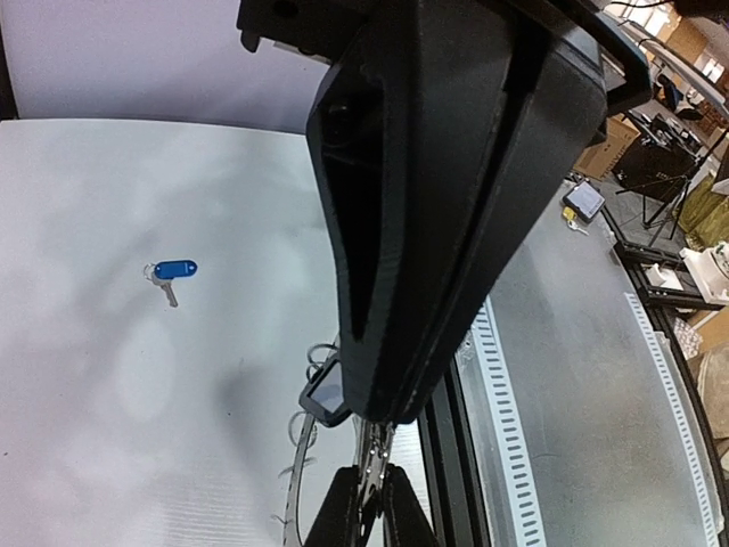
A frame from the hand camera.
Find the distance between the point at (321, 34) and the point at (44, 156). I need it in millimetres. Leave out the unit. 611
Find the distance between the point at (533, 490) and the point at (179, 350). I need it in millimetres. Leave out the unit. 398
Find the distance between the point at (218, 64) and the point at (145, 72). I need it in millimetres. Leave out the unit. 130
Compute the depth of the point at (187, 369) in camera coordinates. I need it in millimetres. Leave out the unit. 344
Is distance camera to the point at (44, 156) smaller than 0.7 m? yes
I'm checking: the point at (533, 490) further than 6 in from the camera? yes
